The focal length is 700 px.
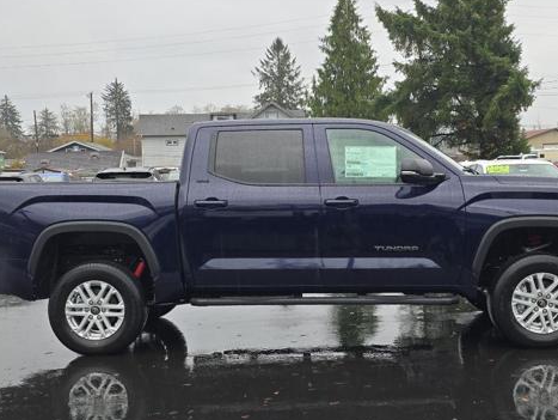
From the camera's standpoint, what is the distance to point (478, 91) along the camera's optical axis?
34901 mm

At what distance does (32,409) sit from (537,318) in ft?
13.1

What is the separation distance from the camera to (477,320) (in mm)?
7035

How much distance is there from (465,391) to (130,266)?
3085 millimetres

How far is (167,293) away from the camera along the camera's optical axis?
5891mm

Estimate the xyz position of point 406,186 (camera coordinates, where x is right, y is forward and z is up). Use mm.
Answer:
(1066, 5786, 199)

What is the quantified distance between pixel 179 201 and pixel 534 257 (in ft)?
9.88

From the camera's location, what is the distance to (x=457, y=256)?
5720 millimetres

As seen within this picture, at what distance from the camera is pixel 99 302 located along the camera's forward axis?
597 centimetres

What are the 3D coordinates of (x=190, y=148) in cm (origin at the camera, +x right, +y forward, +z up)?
(-77, 609, 53)

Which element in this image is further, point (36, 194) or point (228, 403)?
point (36, 194)

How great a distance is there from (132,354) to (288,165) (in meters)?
2.13

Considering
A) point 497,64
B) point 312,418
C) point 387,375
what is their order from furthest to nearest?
point 497,64, point 387,375, point 312,418

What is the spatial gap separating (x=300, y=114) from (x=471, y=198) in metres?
66.7

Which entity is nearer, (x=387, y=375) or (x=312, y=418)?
(x=312, y=418)

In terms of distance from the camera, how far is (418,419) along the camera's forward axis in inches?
173

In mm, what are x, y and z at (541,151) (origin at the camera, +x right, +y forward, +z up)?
(29262, 76879, 6521)

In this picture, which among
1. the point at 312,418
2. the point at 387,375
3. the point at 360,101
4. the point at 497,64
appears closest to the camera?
the point at 312,418

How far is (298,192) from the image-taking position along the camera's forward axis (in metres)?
5.82

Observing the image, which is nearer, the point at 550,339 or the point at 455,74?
the point at 550,339

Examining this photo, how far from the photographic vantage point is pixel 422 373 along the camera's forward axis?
533cm

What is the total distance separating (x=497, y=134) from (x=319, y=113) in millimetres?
13034

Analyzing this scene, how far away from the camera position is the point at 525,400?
184 inches
